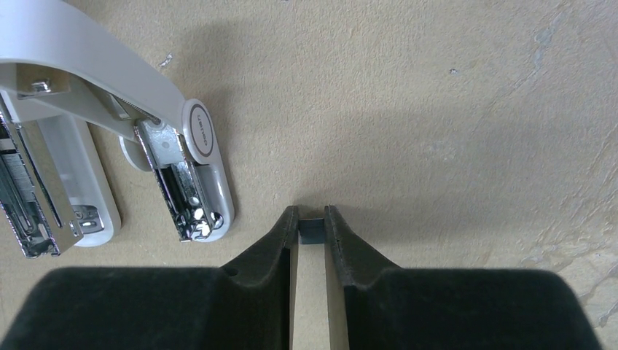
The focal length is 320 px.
Question: Point (368, 207) closer than point (346, 76)? (Y/N)
Answer: N.

Question: Is distance camera to point (458, 146) smaller than 23 centimetres? (Y/N)
Answer: Y.

Question: Ranking point (210, 70) and point (392, 227) by distance from the camera, which comes out farther?
Answer: Farther: point (392, 227)

Question: Is it the case that point (574, 162) lies farther from the camera than point (567, 20)? (Y/N)
Answer: Y.

Question: Calculate the distance from point (210, 70) to point (567, 20). In cm, please.
Answer: Best guess: 14.2 centimetres.

Question: Estimate how far point (458, 146) lies from point (392, 227) in the physical scene. In cm, please.
Answer: 4.9 centimetres or so.

